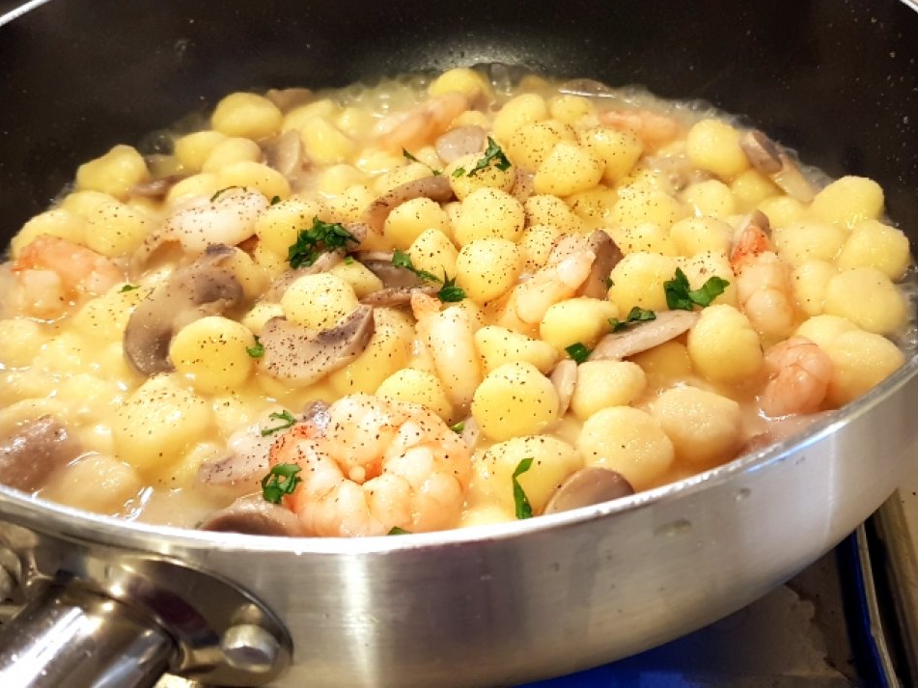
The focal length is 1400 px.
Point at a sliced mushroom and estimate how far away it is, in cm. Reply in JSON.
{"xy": [180, 308], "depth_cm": 37.2}
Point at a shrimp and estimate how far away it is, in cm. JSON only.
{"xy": [376, 471], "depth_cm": 31.9}
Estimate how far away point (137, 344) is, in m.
0.366
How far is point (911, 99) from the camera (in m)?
0.377
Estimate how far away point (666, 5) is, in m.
0.435
